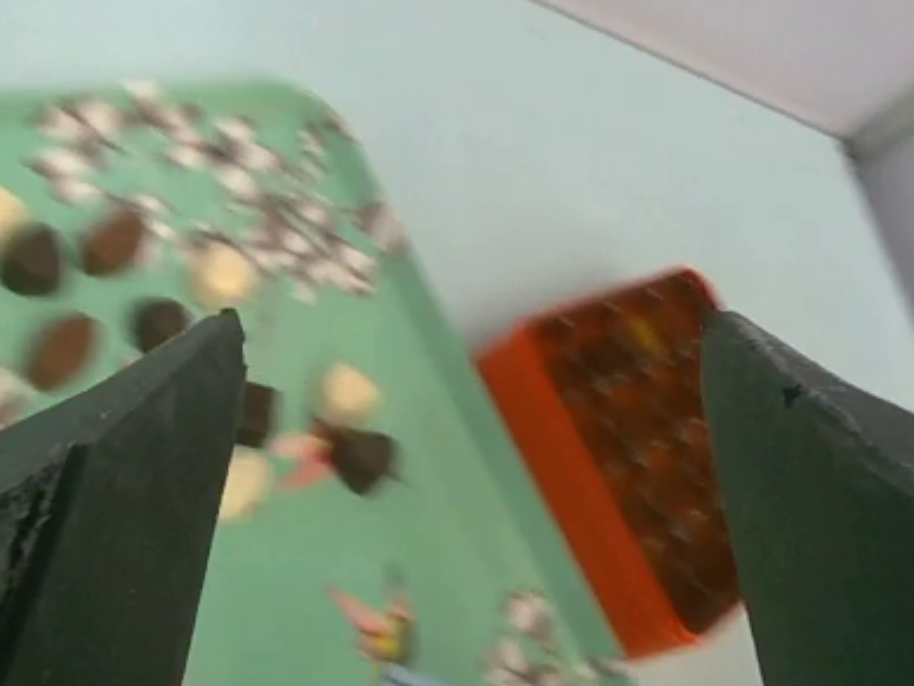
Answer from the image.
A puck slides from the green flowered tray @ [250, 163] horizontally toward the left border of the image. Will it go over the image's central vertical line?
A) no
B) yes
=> A
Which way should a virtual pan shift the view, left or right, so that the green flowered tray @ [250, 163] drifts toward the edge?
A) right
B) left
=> A
